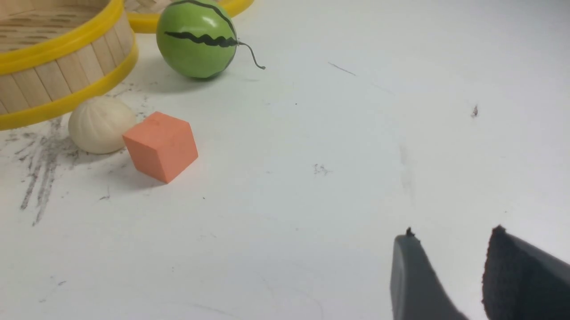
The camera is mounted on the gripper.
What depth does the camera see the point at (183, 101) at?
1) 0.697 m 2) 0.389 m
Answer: 2
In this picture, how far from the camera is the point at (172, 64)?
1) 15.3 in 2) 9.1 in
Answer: 1
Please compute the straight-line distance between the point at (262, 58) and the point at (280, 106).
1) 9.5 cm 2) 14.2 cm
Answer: 1
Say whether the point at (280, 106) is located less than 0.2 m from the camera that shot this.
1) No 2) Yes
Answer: 1
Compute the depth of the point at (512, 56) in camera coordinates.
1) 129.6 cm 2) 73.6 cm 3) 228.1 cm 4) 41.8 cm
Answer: 4
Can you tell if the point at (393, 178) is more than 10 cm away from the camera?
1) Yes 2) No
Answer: 1
